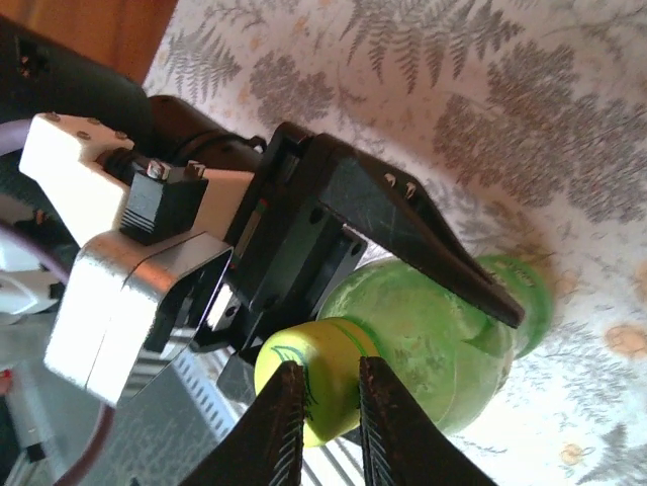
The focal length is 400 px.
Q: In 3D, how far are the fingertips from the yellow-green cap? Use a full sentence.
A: The gap between the jaw tips and the yellow-green cap is about 0.8 centimeters.
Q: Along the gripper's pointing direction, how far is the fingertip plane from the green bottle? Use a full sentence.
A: Measured along the approach axis, the fingertips are short of the green bottle by 1.7 centimeters.
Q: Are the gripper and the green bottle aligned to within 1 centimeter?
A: No
